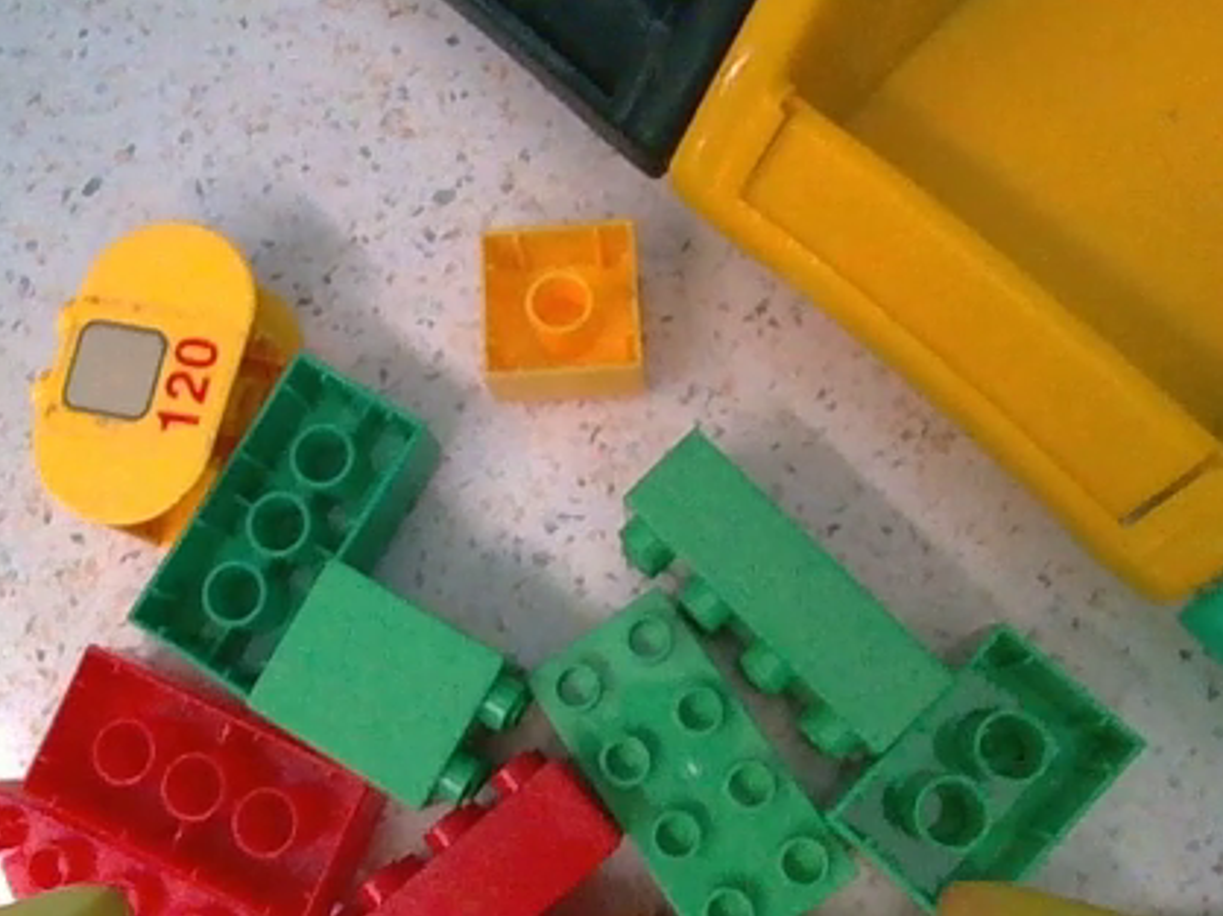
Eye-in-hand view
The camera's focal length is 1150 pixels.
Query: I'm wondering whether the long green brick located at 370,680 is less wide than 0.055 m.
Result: Yes
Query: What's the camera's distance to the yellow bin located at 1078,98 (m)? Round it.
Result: 0.24 m
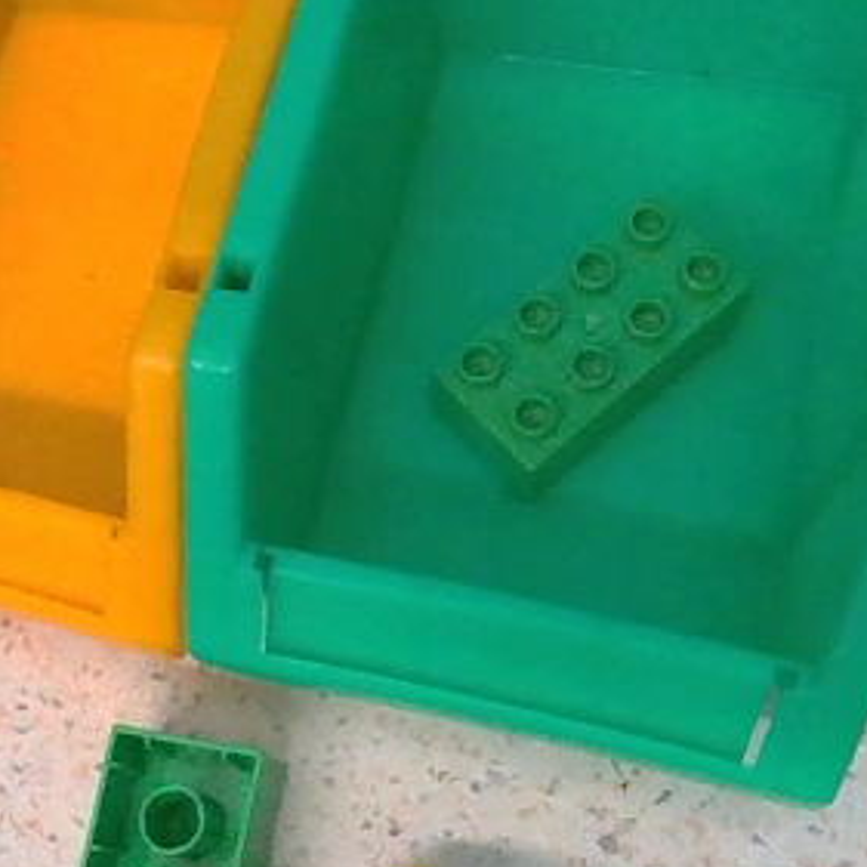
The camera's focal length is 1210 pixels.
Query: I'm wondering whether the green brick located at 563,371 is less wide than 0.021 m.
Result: No
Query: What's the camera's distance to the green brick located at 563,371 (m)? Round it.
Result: 0.25 m
